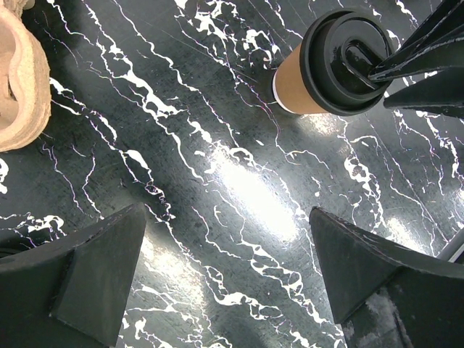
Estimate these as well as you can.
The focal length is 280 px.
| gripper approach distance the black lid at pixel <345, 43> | 0.143 metres |
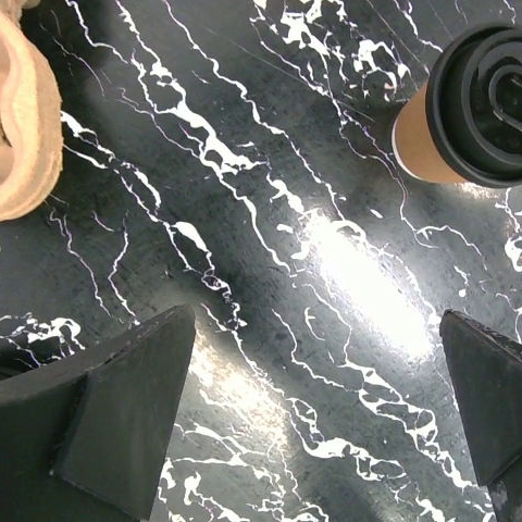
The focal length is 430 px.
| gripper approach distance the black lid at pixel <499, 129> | 0.116 metres |
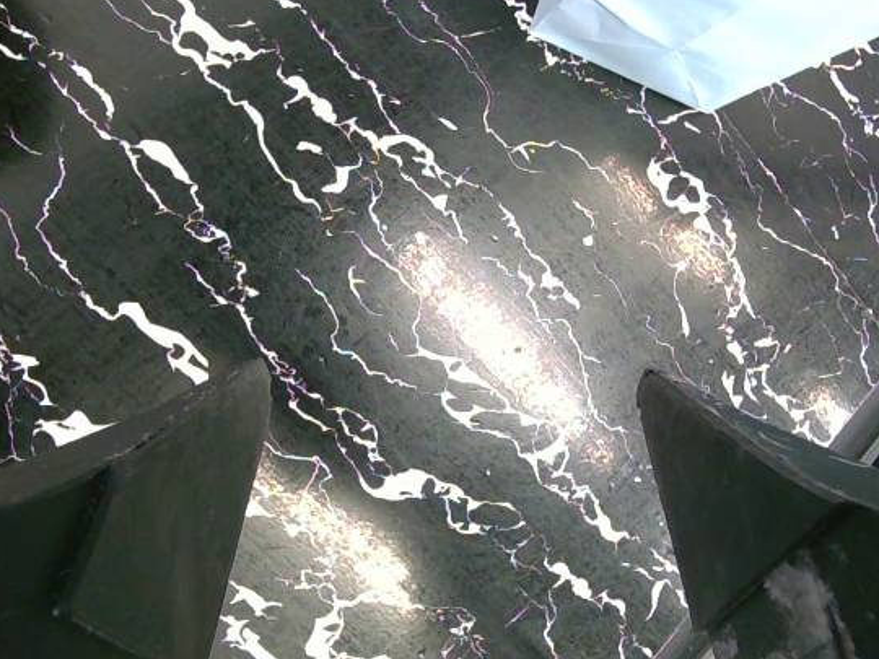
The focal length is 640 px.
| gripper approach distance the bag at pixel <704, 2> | 0.189 metres |
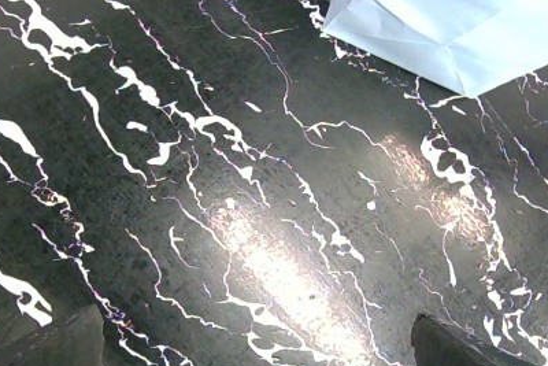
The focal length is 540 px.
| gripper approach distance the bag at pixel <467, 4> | 0.181 metres |
